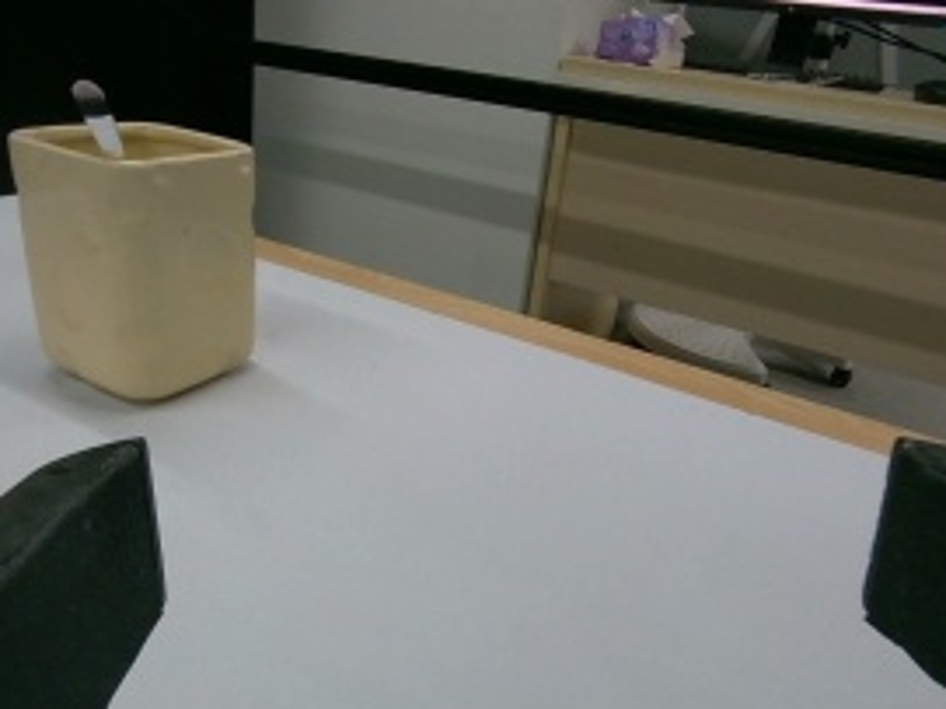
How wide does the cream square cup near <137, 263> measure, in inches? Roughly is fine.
Somewhere near 4 in.
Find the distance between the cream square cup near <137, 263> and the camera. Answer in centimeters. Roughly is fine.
The camera is 31 cm from the cream square cup near <137, 263>.
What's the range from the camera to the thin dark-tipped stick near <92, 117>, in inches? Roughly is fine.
I'd say 11 in.
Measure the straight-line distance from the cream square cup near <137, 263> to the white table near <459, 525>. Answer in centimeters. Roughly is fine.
Estimated: 17 cm.
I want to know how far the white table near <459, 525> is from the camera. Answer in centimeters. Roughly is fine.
29 cm.
